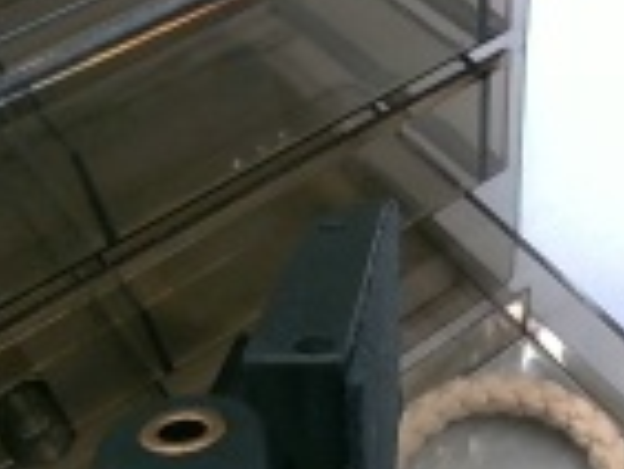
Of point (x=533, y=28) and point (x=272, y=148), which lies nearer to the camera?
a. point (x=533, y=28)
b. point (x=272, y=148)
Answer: b. point (x=272, y=148)
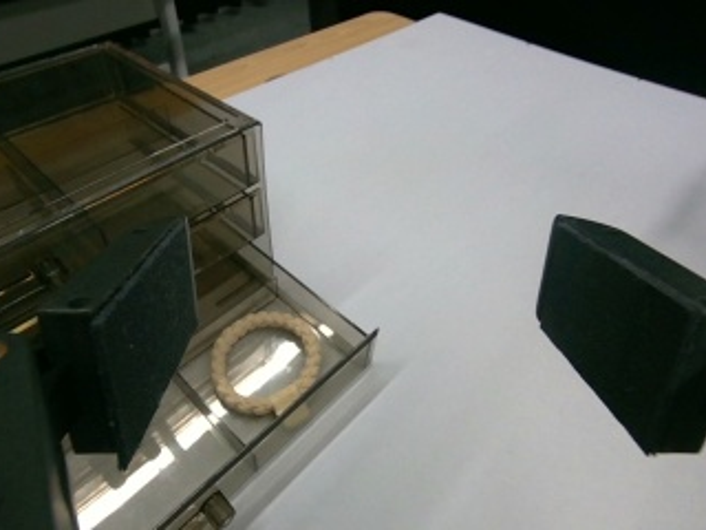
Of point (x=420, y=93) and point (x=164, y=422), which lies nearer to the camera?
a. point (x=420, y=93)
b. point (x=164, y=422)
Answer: b. point (x=164, y=422)
